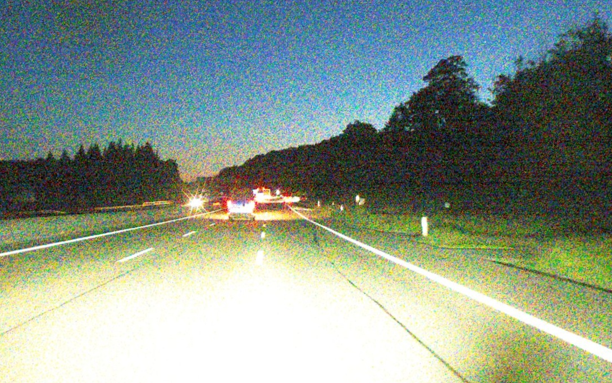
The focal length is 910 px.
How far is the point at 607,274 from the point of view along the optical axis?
19973 millimetres

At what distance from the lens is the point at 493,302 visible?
588 inches

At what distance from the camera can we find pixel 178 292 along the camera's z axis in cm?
1592

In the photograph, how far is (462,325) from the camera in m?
12.3

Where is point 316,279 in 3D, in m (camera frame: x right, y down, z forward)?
(0.23, 1.77, 19.21)

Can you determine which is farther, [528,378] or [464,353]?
[464,353]

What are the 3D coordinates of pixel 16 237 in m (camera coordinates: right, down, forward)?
(-10.86, 1.62, 33.59)

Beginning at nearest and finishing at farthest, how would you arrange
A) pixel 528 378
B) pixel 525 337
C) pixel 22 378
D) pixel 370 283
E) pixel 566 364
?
pixel 22 378 → pixel 528 378 → pixel 566 364 → pixel 525 337 → pixel 370 283

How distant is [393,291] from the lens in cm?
1672

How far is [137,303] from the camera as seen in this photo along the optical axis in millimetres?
13925

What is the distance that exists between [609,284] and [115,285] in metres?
9.97

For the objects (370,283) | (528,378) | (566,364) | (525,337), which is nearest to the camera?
(528,378)

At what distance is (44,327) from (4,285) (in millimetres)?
5843

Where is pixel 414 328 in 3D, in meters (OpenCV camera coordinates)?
(1.39, 1.68, 11.74)

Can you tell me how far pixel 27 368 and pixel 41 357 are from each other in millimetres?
722

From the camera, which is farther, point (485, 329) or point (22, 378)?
point (485, 329)

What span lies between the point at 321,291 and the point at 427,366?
7.69m

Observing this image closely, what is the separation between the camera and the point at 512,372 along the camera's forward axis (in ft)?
28.7

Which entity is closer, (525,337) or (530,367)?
(530,367)

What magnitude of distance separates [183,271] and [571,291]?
8.46 meters

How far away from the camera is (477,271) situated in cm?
2203

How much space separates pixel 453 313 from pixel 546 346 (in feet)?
10.4

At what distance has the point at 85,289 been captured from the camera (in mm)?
16168
